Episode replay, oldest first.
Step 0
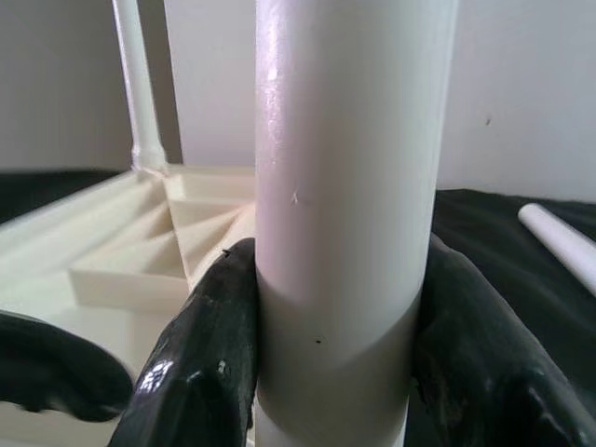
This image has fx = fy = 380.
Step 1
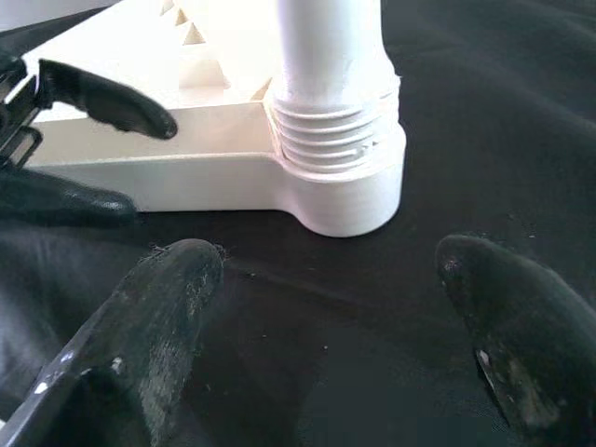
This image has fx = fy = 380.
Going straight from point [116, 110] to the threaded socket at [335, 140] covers one hundred twenty-six millimetres.
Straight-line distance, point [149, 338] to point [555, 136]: two hundred forty-four millimetres.
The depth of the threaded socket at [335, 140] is one hundred fifty-two millimetres.
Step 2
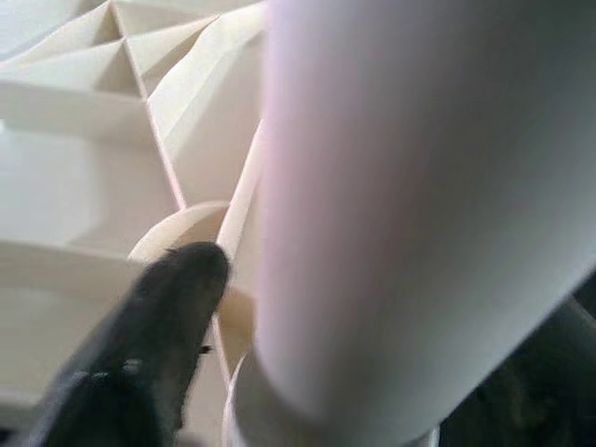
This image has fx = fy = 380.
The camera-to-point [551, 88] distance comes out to thirty-nine millimetres.
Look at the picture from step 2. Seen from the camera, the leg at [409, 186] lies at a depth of forty-six millimetres.
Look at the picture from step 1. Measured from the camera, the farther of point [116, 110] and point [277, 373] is point [116, 110].
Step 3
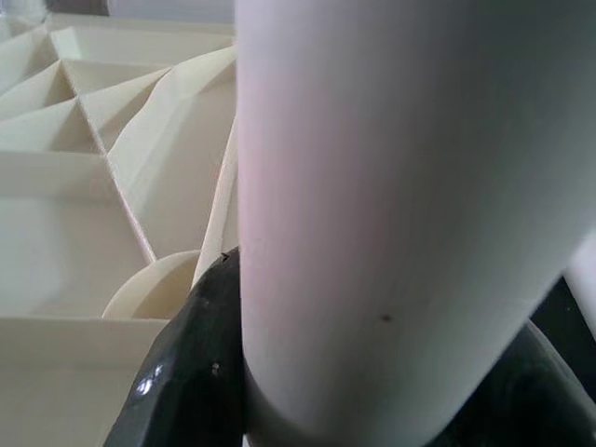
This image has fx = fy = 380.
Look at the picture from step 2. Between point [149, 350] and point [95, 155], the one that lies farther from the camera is point [95, 155].
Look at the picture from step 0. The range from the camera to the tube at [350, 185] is sixty-one millimetres.
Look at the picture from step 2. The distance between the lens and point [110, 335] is sixty-one millimetres.
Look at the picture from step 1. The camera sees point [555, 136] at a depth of two hundred nineteen millimetres.
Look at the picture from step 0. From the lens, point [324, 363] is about sixty-nine millimetres away.
